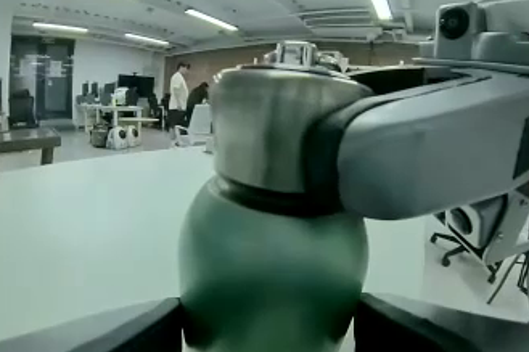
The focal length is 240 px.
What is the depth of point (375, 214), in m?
0.048
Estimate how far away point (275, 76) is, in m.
0.063
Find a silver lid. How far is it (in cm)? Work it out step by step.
Pixel: (266, 106)
Edges: (265, 189), (297, 64)
Span in the image = √((297 - 265)² + (189 - 64)²) = 129 px
Physical span ≈ 3.8 cm
Depth = focal length · physical span / span in the image = 240 · 3.8 / 129 = 7.1 cm
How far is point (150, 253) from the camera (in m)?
0.201
